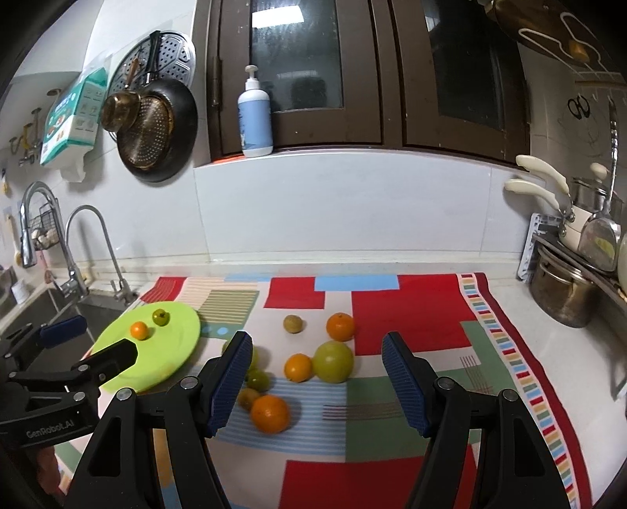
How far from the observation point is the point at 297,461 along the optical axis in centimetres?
17.8

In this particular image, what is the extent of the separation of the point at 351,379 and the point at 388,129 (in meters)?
0.45

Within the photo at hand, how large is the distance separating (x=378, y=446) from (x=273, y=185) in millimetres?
426

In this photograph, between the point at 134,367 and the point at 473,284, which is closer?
the point at 134,367

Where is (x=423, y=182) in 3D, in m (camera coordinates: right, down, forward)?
(0.195, -0.160, 0.393)

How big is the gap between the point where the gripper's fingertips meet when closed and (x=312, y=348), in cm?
20.8

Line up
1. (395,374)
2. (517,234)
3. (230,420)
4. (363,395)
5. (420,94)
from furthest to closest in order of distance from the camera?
(517,234) > (420,94) > (363,395) > (230,420) > (395,374)

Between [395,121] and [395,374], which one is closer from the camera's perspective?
[395,374]

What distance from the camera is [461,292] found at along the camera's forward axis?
0.41 meters

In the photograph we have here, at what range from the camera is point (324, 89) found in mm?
391

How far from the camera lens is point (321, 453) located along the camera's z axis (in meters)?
0.18

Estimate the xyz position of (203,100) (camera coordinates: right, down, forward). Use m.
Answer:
(-0.240, -0.359, 0.379)

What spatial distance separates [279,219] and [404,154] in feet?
0.86

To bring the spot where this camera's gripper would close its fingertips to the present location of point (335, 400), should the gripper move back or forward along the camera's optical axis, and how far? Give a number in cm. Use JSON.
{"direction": "forward", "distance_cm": 11.5}

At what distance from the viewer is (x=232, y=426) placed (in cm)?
21.2

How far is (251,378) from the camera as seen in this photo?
25.1cm

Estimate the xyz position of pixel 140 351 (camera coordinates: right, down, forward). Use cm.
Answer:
(-28.4, 13.1, 29.6)

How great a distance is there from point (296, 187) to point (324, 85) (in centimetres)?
23.4

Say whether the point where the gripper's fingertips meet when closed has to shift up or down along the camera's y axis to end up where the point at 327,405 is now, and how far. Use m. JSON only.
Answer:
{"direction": "down", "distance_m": 0.115}

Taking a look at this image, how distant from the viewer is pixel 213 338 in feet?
1.12

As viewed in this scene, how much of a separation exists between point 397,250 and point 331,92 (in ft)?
1.16

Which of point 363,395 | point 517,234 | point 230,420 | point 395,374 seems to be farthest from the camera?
point 517,234

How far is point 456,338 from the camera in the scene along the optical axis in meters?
0.31

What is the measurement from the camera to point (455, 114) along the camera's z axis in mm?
374

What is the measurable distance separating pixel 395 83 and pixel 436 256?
368mm

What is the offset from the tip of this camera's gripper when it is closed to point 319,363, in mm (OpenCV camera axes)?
(2, 69, 130)

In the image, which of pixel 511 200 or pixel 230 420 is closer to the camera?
pixel 230 420
